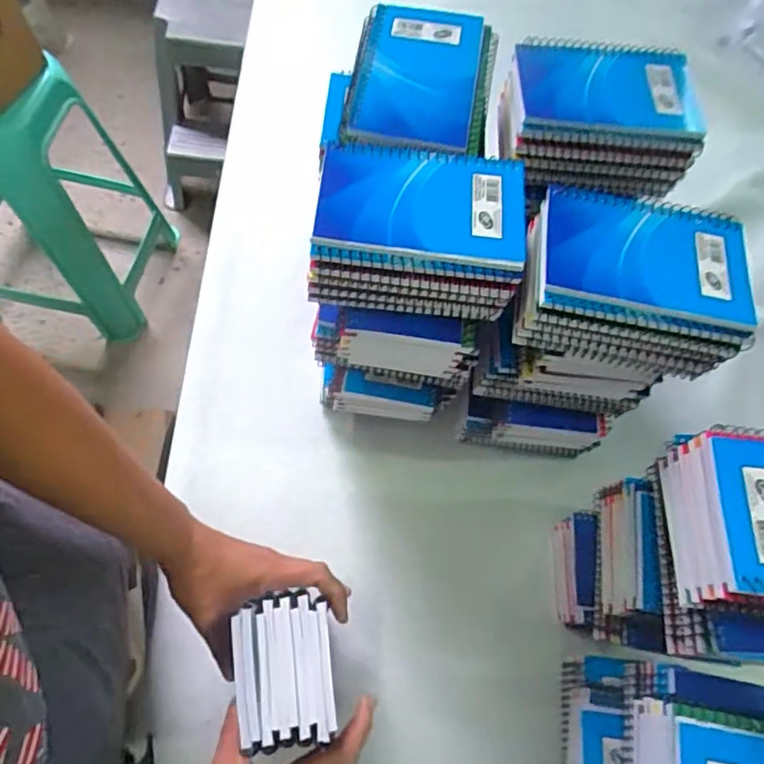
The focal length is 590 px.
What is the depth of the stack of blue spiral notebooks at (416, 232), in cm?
39.3
